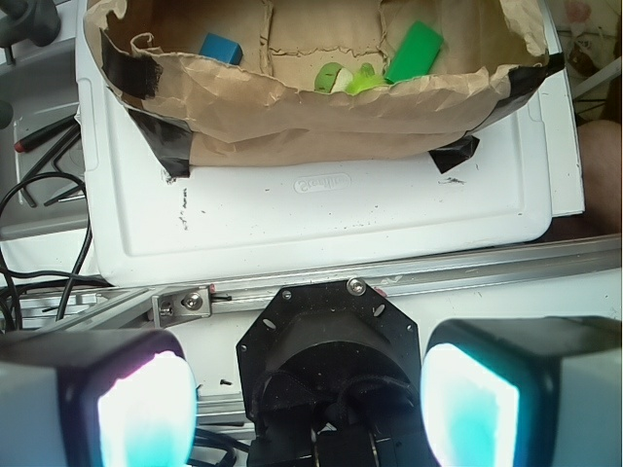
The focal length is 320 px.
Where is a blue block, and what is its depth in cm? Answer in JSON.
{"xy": [217, 48], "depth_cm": 27.3}
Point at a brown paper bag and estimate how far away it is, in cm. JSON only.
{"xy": [282, 36], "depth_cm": 28.4}
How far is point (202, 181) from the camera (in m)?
0.275
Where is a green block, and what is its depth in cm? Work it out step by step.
Pixel: (416, 55)
Opposite edges: (399, 49), (431, 66)
Apparent size = sqrt((431 - 399)^2 + (66 - 49)^2) = 36 px
Real size: about 3.1 cm
Distance = focal length * real size / apparent size = 320 * 3.1 / 36 = 27.6 cm
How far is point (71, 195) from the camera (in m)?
0.273
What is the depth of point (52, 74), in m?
0.277
